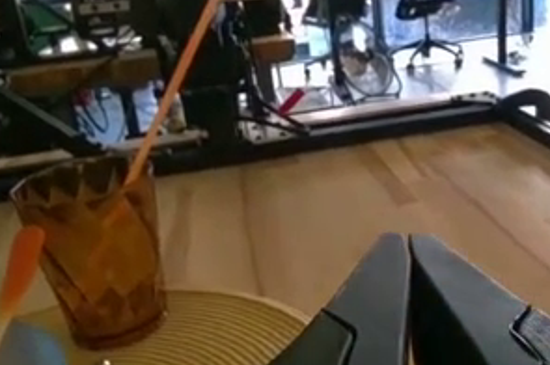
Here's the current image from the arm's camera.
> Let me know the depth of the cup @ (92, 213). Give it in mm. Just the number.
367
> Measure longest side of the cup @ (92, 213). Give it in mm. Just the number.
132
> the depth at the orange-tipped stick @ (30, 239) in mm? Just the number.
329
